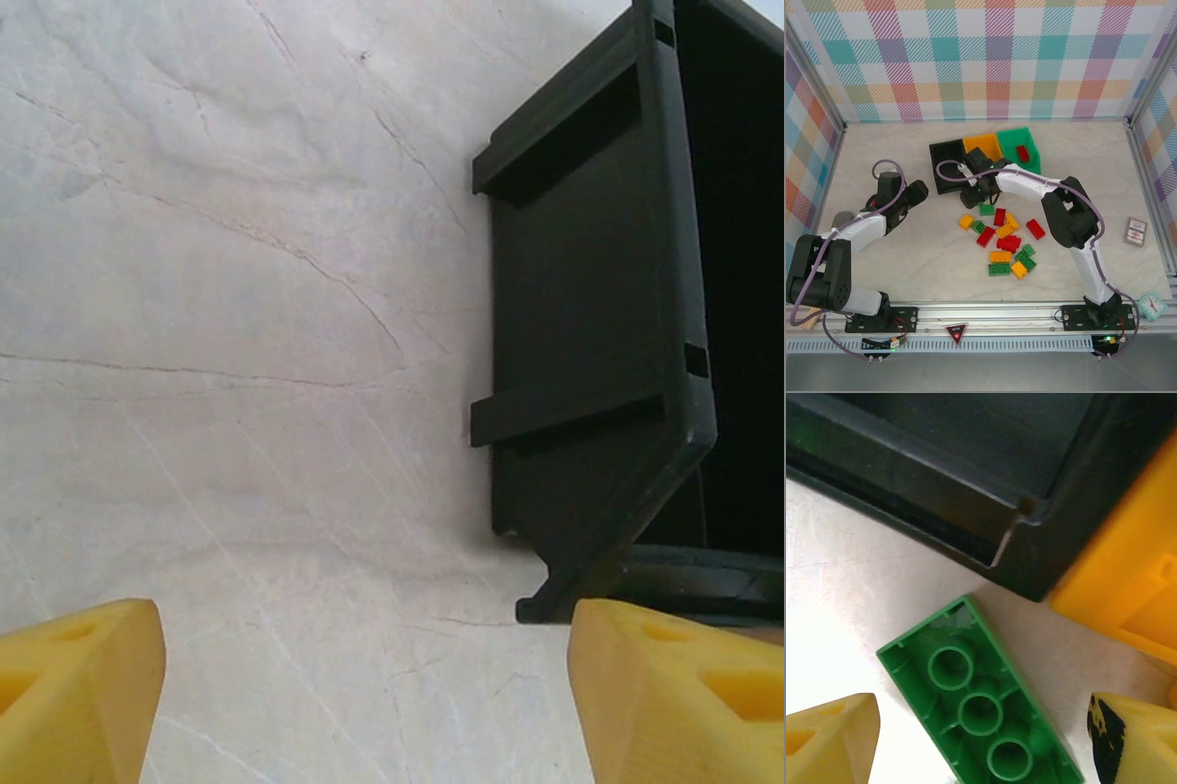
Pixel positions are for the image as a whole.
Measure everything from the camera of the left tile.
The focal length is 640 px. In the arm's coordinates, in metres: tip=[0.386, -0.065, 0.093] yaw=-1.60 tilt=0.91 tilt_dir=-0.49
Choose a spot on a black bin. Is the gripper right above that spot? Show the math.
Black bin: at (600, 325)
Spot straight below the gripper: (216, 628)
Offset right in the picture ≈ 0.081 m
Offset up in the picture ≈ 0.074 m
Picture right, in the arm's axes = (cos(yaw), sin(yaw)) = (cos(-1.60), sin(-1.60)) = (-0.029, -1.000)
Picture up, in the arm's axes = (-sin(yaw), cos(yaw)) = (1.000, -0.029)
Move = offset right × picture right + offset up × picture up = 0.081 × (-0.029, -1.000) + 0.074 × (1.000, -0.029) = (0.072, -0.083) m
Target = tip + move = (0.386, -0.065) + (0.072, -0.083) = (0.458, -0.148) m
Distance to move = √(0.072² + (-0.083)²) = 0.110 m
Lined up (within 0.02 m)? 0.110 ≥ 0.02, so no
